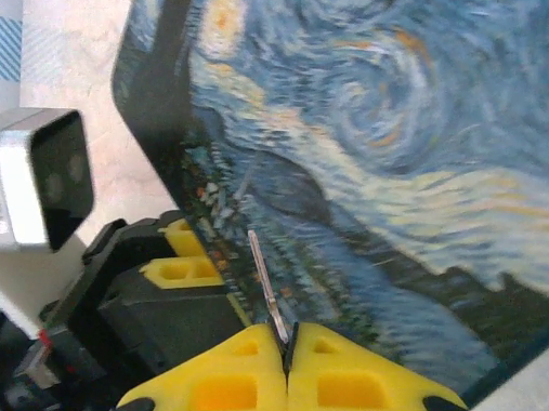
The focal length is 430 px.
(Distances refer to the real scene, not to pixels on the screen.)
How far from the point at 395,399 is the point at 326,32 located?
0.076 meters

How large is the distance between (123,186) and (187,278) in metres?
0.224

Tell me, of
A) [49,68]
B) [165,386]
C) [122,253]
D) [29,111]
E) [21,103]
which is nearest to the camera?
[165,386]

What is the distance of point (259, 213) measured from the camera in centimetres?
11.4

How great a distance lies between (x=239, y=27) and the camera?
0.391ft

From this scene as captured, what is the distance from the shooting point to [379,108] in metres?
0.086

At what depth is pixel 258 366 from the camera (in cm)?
7.4

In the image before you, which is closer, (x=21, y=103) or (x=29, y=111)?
(x=29, y=111)

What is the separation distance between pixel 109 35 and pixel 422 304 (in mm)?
363

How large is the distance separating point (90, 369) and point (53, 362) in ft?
0.037

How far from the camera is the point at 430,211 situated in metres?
0.080

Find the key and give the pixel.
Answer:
[264, 279]

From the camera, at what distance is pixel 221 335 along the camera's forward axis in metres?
0.144

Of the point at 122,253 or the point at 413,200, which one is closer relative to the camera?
the point at 413,200

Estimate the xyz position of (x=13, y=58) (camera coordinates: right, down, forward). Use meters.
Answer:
(-0.382, -0.215, 0.614)

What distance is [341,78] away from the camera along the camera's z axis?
0.094 m

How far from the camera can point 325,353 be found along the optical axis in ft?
0.264

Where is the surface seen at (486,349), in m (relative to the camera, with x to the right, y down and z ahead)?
(0.039, 0.026, 0.077)
